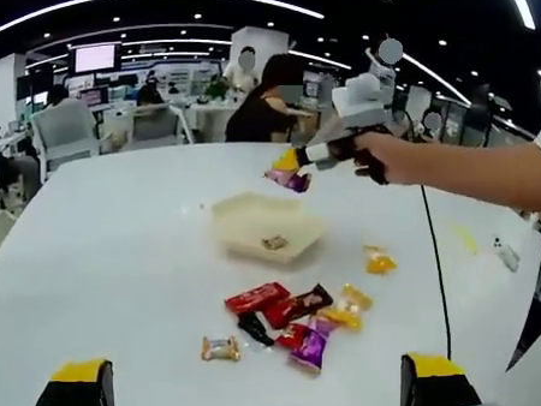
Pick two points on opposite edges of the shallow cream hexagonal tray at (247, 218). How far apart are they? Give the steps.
Physical span ≈ 19.9 cm
Edges: (213, 219), (320, 236)
Span in pixels = √((320 - 213)² + (236 - 219)²) = 108 px
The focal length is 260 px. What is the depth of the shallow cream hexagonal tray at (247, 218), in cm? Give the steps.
Distance = focal length · physical span / span in pixels = 260 · 19.9 / 108 = 47.9 cm
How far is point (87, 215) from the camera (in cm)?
48.2
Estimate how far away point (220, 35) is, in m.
4.585
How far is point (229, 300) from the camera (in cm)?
31.4
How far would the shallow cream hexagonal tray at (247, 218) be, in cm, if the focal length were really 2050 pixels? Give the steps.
Distance = focal length · physical span / span in pixels = 2050 · 19.9 / 108 = 377.7 cm
